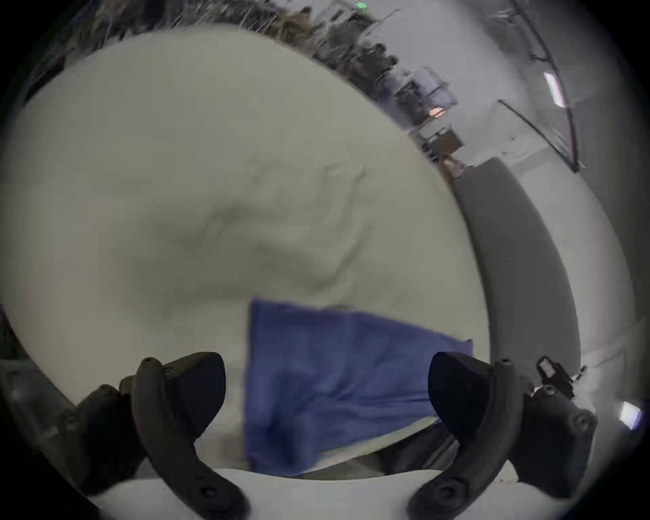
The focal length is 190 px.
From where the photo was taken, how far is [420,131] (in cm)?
555.1

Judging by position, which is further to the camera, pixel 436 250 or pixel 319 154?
pixel 436 250

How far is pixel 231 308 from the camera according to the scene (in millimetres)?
152

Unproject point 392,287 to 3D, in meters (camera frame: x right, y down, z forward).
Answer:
(0.108, 0.043, 0.295)

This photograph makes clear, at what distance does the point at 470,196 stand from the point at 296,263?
56.67 inches

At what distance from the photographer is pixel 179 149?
0.162m

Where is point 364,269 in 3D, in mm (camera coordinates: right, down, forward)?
(54, 13, 268)

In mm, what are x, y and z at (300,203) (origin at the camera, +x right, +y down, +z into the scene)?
(-33, -74, 242)

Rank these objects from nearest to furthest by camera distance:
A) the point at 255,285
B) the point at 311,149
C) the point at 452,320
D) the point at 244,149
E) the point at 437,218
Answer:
the point at 255,285
the point at 244,149
the point at 311,149
the point at 452,320
the point at 437,218

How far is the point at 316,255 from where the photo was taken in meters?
0.227

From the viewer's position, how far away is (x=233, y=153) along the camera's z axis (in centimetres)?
20.7

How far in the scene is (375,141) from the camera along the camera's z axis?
0.541 meters

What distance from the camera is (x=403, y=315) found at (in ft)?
0.946

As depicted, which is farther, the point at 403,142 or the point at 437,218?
the point at 403,142

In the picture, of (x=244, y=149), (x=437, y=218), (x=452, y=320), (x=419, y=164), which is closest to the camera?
(x=244, y=149)

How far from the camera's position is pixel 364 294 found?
0.251 m

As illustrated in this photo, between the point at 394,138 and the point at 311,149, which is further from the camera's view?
the point at 394,138

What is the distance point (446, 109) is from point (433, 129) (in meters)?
0.972

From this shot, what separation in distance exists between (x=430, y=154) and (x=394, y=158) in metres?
5.533

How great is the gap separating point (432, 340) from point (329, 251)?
0.253 m

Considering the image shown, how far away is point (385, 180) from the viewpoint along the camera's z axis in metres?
0.440

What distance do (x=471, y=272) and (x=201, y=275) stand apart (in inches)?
38.79

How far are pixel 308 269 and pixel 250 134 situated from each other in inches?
8.71
